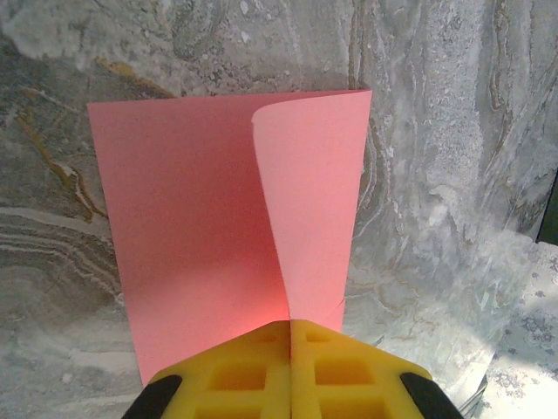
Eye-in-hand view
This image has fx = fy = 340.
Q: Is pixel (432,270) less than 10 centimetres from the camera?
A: no
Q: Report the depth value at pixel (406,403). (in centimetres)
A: 5.4 centimetres
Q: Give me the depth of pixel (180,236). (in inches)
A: 3.8 inches
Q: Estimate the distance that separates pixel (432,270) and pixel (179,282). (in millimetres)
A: 197 millimetres
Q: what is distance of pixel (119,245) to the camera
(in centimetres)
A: 8.7 centimetres
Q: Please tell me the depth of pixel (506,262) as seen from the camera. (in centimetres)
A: 39.2 centimetres
